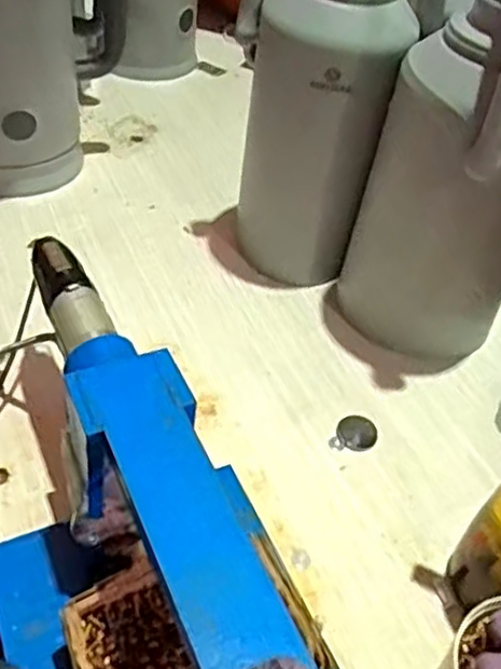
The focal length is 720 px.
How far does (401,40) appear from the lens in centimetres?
62.4

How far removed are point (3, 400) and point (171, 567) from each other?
0.878 ft

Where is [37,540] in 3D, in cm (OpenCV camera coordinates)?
(-15.8, 15.1, 55.2)

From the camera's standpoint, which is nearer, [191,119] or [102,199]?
[102,199]

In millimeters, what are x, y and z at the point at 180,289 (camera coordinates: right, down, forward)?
(-76, -49, 780)

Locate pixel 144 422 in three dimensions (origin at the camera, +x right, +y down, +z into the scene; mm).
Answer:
(-65, 53, 448)

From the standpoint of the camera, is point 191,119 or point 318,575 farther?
point 191,119

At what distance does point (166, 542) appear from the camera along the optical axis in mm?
455

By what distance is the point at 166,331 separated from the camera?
2.402ft

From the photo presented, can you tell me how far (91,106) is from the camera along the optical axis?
102.5 centimetres

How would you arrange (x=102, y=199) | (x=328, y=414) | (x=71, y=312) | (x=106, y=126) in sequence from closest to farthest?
1. (x=71, y=312)
2. (x=328, y=414)
3. (x=102, y=199)
4. (x=106, y=126)

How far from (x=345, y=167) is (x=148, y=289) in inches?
9.66

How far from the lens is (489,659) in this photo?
463mm

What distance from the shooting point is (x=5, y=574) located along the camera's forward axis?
53.5 cm

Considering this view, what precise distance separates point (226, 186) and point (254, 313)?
0.682ft

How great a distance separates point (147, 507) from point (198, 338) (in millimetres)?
298

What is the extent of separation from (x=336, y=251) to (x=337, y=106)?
0.174 m

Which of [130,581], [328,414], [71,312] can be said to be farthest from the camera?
[328,414]

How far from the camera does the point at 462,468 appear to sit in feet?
2.154

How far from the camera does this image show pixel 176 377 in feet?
1.529

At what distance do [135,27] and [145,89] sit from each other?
0.316 ft

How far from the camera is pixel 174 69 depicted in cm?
112.8
